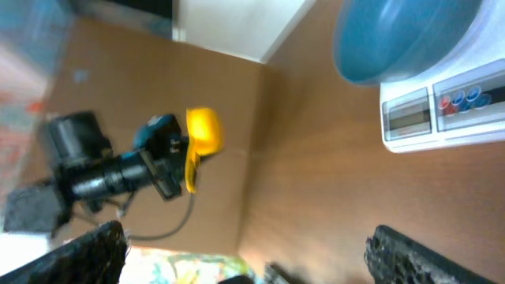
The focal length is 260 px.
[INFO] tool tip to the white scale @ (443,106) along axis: 20 cm
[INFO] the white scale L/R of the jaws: Right
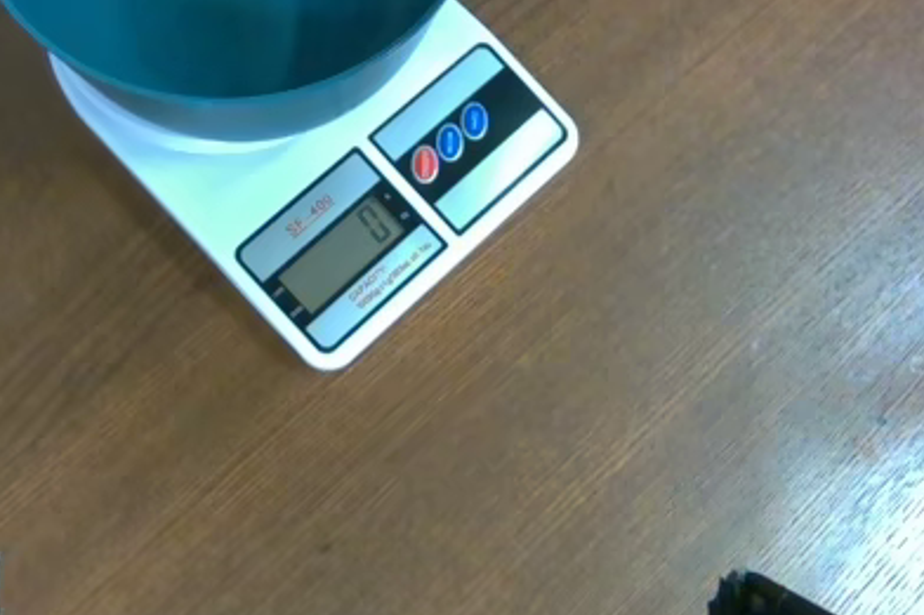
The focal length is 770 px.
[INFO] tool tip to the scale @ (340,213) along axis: 23 cm
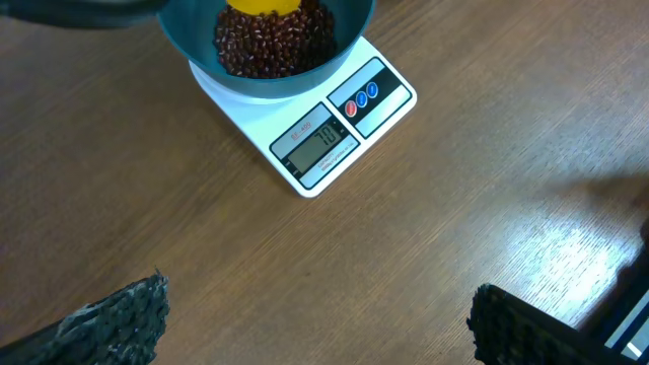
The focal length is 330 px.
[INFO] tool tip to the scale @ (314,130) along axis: 23 cm
